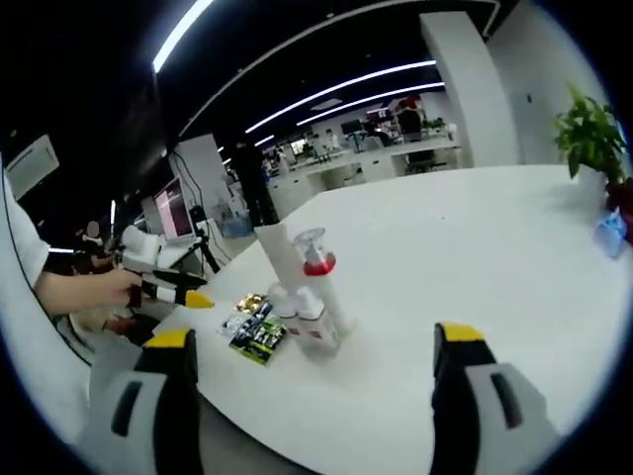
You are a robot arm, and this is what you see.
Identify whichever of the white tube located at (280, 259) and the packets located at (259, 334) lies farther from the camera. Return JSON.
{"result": "packets"}
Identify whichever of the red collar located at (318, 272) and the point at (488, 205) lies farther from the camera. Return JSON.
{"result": "point at (488, 205)"}
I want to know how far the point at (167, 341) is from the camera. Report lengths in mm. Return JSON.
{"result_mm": 76}
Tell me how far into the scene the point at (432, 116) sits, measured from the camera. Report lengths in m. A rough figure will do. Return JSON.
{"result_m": 4.01}
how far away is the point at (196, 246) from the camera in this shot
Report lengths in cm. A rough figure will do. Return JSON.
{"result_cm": 65}
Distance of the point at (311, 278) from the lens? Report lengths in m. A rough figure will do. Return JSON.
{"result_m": 0.26}
